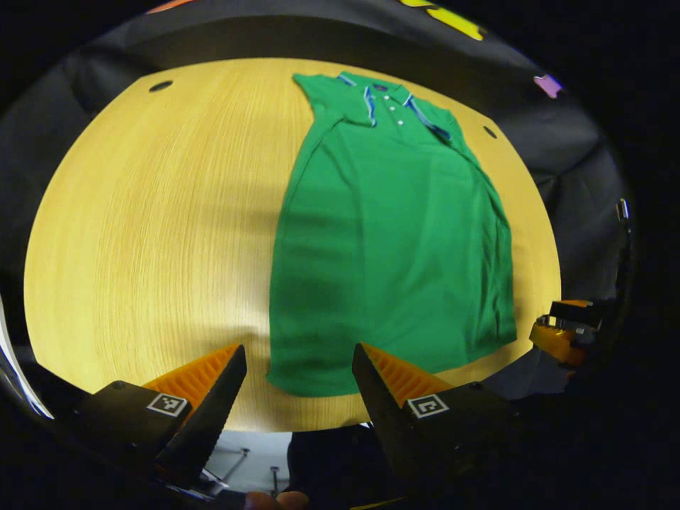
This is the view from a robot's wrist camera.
The wooden table at (151, 234) lies at roughly 17.1 cm from the camera.
Measured from the camera, the green polo shirt at (392, 234) is 24.4 cm away.
For the spot at pixel (448, 324) versus the spot at pixel (139, 248), closer to the camera is the spot at pixel (139, 248).
